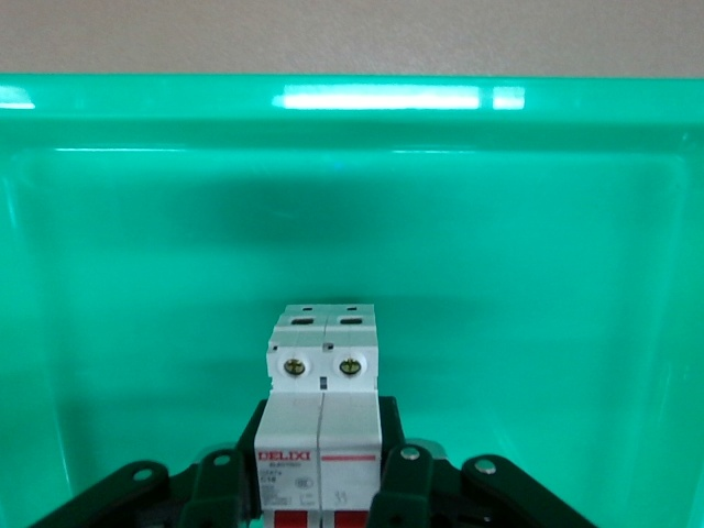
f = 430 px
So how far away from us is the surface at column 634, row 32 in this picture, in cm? 16 centimetres
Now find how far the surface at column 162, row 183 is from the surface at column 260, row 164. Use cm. 4 centimetres
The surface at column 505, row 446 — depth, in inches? 8 inches
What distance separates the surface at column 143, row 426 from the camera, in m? 0.20 metres
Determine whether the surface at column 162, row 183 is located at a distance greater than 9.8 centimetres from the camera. Yes
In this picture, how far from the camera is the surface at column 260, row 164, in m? 0.17 metres
